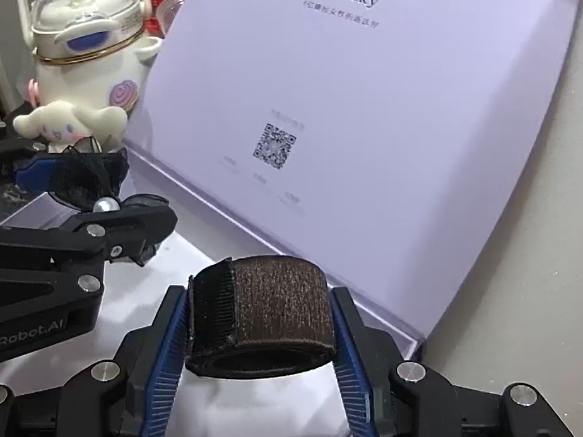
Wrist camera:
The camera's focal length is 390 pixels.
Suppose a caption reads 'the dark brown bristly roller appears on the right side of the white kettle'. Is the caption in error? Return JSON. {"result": "no"}
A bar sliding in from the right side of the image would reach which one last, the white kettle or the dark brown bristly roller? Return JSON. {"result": "the white kettle"}
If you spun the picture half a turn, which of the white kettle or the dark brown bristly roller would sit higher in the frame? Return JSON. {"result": "the dark brown bristly roller"}
